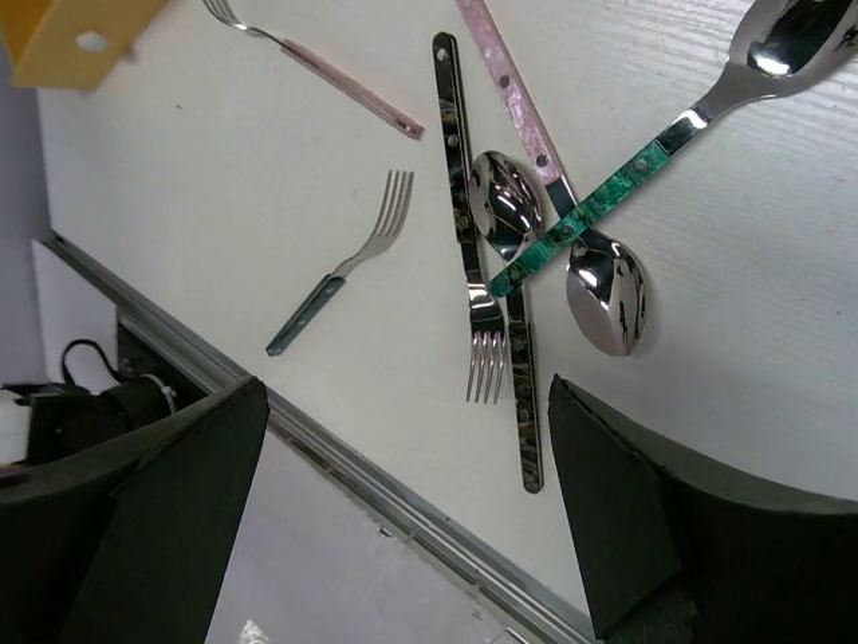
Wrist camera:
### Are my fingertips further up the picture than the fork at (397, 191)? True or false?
False.

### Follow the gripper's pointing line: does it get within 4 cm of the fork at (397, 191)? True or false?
False.

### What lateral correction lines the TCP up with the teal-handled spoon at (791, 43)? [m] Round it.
right 0.14

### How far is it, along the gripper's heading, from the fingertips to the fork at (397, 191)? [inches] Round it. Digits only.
8

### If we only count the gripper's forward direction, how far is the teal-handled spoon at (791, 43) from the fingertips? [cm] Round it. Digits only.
13

